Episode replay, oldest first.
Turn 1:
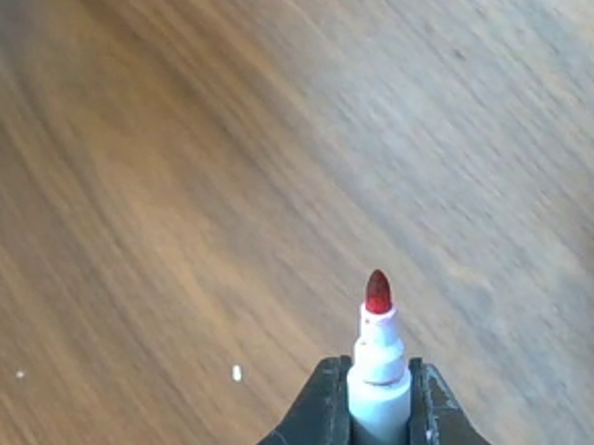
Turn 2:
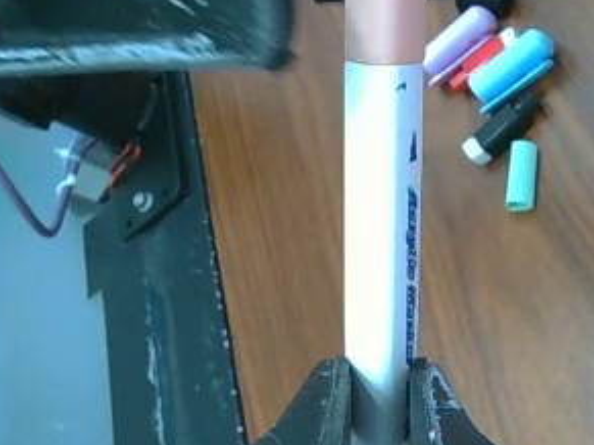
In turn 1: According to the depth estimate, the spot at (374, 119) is 267 millimetres from the camera.
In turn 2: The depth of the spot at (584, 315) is 318 millimetres.
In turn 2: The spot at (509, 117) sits 366 millimetres from the camera.
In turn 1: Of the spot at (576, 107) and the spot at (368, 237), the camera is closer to the spot at (576, 107).
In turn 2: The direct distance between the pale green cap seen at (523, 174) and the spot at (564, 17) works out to 82 millimetres.
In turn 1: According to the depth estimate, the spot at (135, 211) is 319 millimetres from the camera.
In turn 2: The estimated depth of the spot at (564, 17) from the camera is 375 millimetres.
